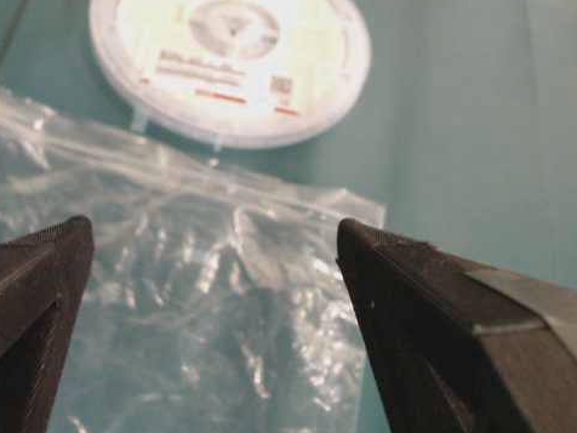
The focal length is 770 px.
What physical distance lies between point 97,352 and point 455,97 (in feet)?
0.89

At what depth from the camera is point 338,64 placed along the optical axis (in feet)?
1.51

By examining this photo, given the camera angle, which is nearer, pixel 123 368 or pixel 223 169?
pixel 123 368

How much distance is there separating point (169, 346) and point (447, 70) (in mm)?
260

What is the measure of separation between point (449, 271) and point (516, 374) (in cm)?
3.1

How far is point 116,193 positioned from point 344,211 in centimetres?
11.9

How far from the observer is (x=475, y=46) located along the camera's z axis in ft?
1.67

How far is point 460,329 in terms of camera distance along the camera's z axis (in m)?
0.09

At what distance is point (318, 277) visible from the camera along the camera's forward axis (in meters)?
0.38

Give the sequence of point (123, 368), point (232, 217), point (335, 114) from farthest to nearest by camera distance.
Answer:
point (335, 114) → point (232, 217) → point (123, 368)

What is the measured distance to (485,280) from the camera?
107mm

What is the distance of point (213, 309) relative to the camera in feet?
1.18

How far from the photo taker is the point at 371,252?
0.13m

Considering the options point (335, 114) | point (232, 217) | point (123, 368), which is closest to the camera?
point (123, 368)

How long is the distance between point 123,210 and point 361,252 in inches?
10.09

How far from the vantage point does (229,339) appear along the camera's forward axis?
35.4cm

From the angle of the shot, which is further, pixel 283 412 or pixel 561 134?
pixel 561 134

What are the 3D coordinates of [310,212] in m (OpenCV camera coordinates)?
(0.012, -0.002, 0.404)

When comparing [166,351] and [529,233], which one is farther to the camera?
[529,233]

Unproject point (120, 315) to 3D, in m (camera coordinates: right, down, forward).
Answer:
(-0.076, 0.045, 0.346)

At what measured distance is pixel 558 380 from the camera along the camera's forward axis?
0.267 feet

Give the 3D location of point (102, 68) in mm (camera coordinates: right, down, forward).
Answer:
(-103, -82, 421)

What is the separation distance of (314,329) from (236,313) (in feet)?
0.12
